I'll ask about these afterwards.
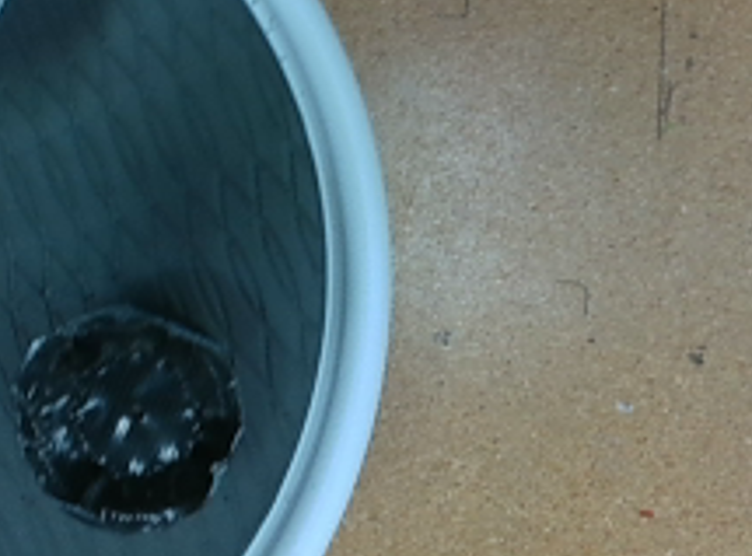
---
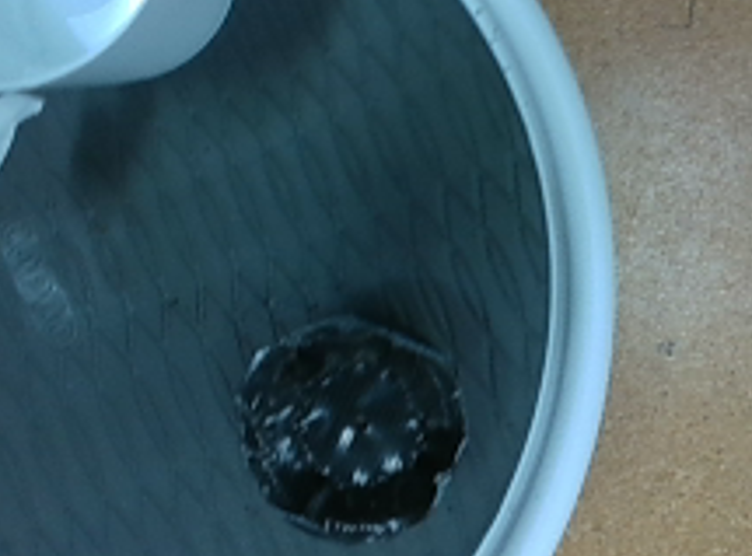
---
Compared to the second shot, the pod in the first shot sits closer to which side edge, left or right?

Left

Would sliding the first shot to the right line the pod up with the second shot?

Yes

